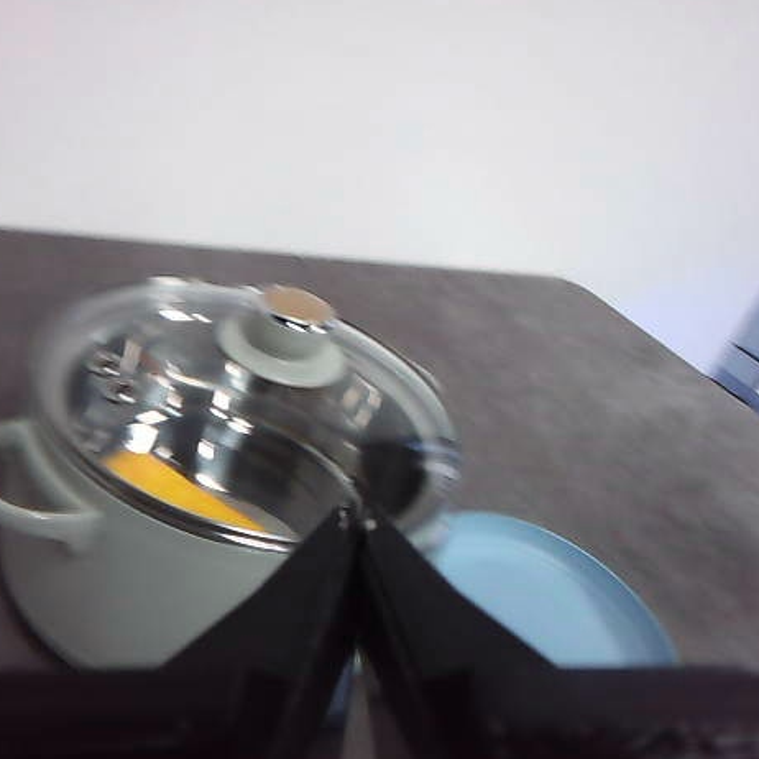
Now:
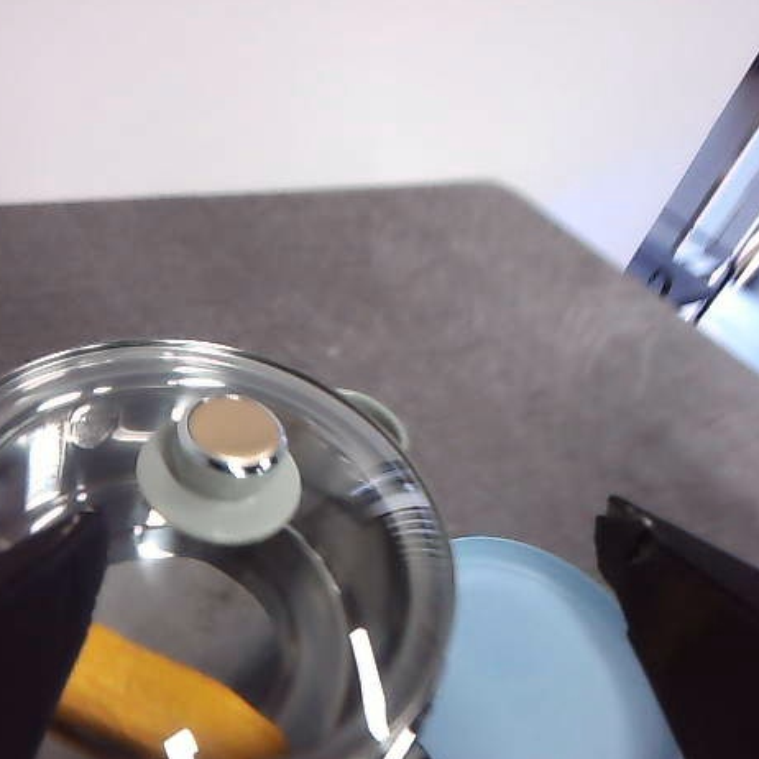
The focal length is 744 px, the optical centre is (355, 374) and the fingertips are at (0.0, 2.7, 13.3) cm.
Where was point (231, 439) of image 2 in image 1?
[293, 307]
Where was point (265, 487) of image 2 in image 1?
[313, 359]
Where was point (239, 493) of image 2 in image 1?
[293, 355]
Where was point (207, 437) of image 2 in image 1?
[277, 304]
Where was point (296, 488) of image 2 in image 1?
[337, 365]
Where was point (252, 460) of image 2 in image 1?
[305, 322]
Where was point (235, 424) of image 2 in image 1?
[298, 302]
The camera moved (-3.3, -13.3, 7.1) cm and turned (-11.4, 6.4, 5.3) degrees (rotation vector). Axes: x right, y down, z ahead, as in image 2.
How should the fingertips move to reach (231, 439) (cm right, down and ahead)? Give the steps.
In image 1: (293, 307)
Lens distortion: small
Without the rotation = (293, 307) rotated by (11.4, -6.4, -5.3) degrees = (191, 161)
Disparity in y = 161 - 439 = -278 px
Pixels from centre = 161 - 374 = -213 px
Depth = (focal length · move down - pixels from centre · move ahead) / disparity = (744 · (-13.3) - (-213) · 7.1) / (-278) = (-9895.2 - (-1512.3)) / (-278) = -8382.9 / (-278) = 30.2 cm
Right of the camera = (x - centre x) · depth / focal length = (231 - 355) · 30.2 / 744 = -5.0 cm
Down from the camera = (y - centre y) · depth / focal length = (439 - 374) · 30.2 / 744 = 2.6 cm
Offset = (right, down, depth) - fingertips = (-5.0, 2.6, 30.2) - (0.0, 2.7, 13.3) = (-5.0, -0.1, 16.9) cm
Is that point where the fingertips would close? no
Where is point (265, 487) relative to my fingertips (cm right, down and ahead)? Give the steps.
In image 1: (313, 359)
Lens distortion: small
Without the rotation = (313, 359) rotated by (11.4, -6.4, -5.3) degrees = (218, 215)
Disparity in y = 215 - 487 = -272 px
Pixels from centre = 215 - 374 = -159 px
Depth = (focal length · move down - pixels from centre · move ahead) / disparity = (744 · (-13.3) - (-159) · 7.1) / (-272) = (-9895.2 - (-1128.9)) / (-272) = -8766.3 / (-272) = 32.2 cm
Right of the camera = (x - centre x) · depth / focal length = (265 - 355) · 32.2 / 744 = -3.9 cm
Down from the camera = (y - centre y) · depth / focal length = (487 - 374) · 32.2 / 744 = 4.9 cm
Offset = (right, down, depth) - fingertips = (-3.9, 4.9, 32.2) - (0.0, 2.7, 13.3) = (-3.9, 2.2, 18.9) cm
Is that point where the fingertips would close? no
